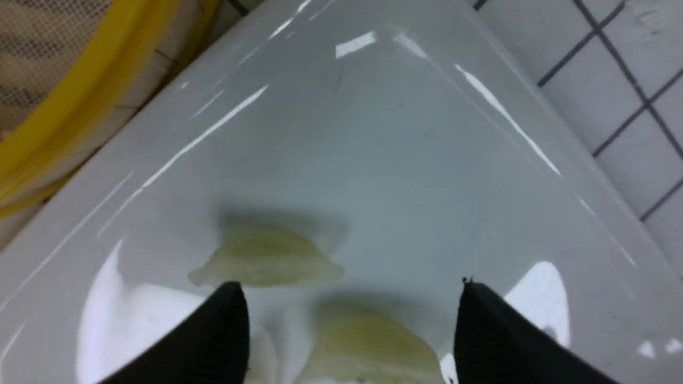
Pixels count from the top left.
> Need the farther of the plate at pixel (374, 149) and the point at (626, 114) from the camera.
the point at (626, 114)
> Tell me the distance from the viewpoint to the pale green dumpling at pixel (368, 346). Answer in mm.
168 millimetres
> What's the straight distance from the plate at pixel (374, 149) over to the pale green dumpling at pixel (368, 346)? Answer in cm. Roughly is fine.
7 centimetres
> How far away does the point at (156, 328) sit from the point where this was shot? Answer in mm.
156 millimetres
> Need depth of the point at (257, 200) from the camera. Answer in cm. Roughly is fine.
15 centimetres
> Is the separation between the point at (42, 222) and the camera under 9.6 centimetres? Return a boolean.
false
